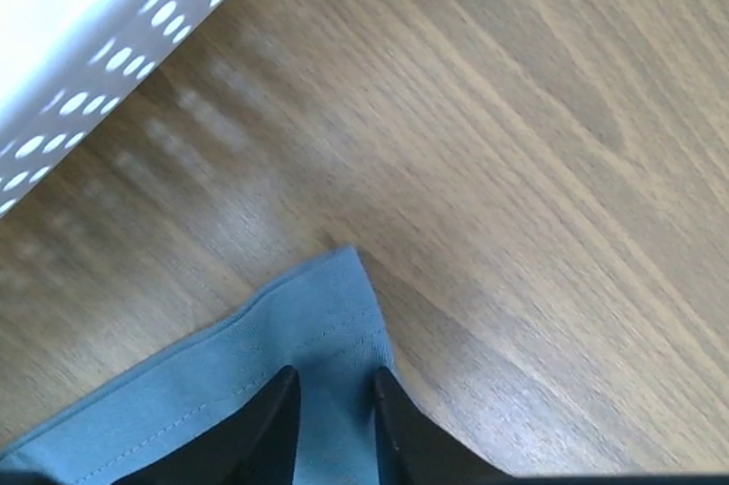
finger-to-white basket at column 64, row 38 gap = 4.2 inches
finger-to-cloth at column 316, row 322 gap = 0.6 inches
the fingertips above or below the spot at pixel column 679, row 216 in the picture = below
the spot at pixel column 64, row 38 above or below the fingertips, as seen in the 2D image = above
